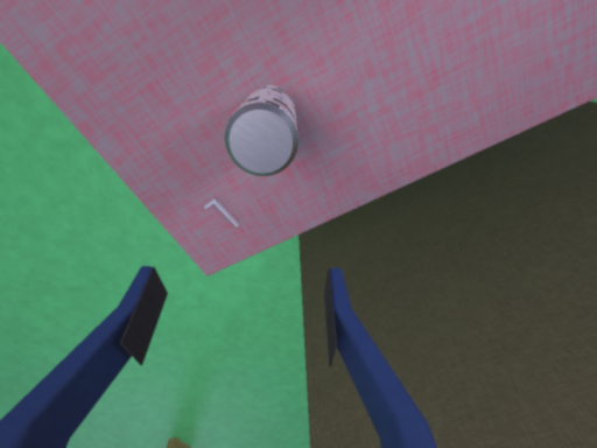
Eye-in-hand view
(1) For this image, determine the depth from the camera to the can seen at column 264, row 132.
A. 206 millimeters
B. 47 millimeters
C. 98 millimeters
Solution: A.
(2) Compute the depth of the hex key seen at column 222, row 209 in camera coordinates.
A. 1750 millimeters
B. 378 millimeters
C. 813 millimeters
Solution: B.
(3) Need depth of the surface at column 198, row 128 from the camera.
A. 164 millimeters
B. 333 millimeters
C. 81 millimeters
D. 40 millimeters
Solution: B.
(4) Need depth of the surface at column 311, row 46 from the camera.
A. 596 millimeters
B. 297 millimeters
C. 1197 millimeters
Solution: B.
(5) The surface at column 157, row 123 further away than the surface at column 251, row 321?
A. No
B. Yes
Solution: A.
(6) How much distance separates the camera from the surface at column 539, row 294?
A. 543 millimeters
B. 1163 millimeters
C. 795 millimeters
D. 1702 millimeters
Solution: A.
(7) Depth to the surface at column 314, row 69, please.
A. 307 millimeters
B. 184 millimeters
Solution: A.
